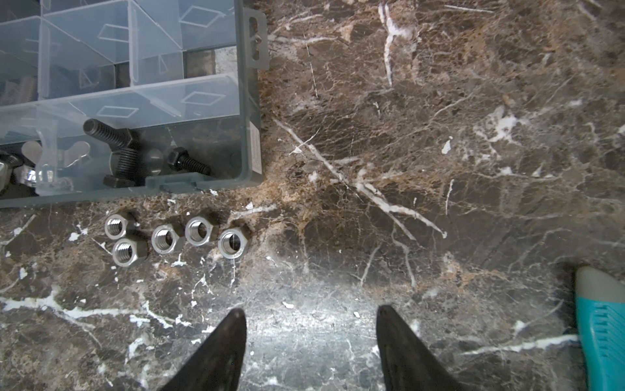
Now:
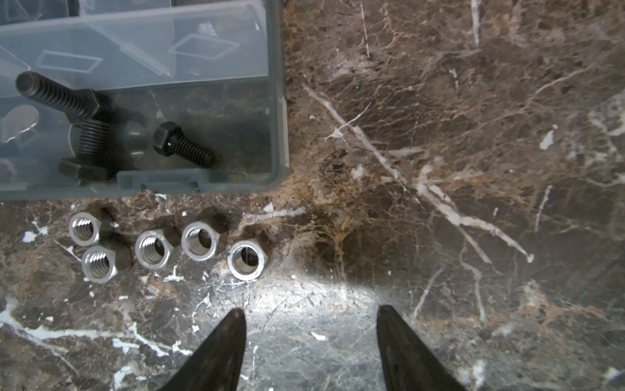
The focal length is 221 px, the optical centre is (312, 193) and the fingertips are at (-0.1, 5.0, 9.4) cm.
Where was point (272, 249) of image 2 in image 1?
[252, 237]
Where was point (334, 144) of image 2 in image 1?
[295, 157]
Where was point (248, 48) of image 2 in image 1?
[231, 97]
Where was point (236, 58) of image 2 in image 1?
[224, 103]
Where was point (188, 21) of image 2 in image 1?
[194, 85]
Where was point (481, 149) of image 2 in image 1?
[400, 155]
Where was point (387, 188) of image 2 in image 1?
[335, 187]
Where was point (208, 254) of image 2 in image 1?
[204, 241]
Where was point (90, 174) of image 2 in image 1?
[123, 185]
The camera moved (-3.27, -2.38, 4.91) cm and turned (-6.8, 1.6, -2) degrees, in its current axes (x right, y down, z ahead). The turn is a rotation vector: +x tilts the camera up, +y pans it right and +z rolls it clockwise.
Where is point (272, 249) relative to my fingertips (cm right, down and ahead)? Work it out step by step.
Match in image 1: (252, 237)
Lens distortion: small
Corrected for the turn = (252, 237) rotated by (6.8, -1.6, 2) degrees = (245, 208)
Shift in y = 208 - 249 = -41 px
Pixels from centre = 208 - 193 = 15 px
Depth = (focal length * move down - pixels from centre * move ahead) / shift = (221 * (-2.38) - 15 * 4.91) / (-41) = (-525.98 - 73.65) / (-41) = -599.63 / (-41) = 14.6 cm
Right of the camera: about -2.7 cm
Down from the camera: about 3.4 cm
Offset = (right, down, depth) - fingertips = (-2.7, 3.4, 14.6) - (-0.1, 5.0, 9.4) = (-2.6, -1.6, 5.2) cm
Is that point where the fingertips would close? no
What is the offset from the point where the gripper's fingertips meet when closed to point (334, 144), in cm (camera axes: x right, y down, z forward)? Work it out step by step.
Match in image 1: (295, 157)
Lens distortion: small
Corrected for the turn = (295, 157) rotated by (6.8, -1.6, 2) degrees = (290, 129)
Shift in x = 290 - 334 = -44 px
Pixels from centre = 290 - 312 = -22 px
Depth = (focal length * move right - pixels from centre * move ahead) / shift = (221 * (-3.27) - (-22) * 4.91) / (-44) = (-722.67 - (-108.02)) / (-44) = -614.65 / (-44) = 14.0 cm
Right of the camera = (x - centre x) * depth / focal length = (334 - 312) * 14.0 / 221 = 1.4 cm
Down from the camera = (y - centre y) * depth / focal length = (144 - 193) * 14.0 / 221 = -3.1 cm
Offset = (right, down, depth) - fingertips = (1.4, -3.1, 14.0) - (-0.1, 5.0, 9.4) = (1.5, -8.1, 4.6) cm
Is that point where the fingertips would close? no
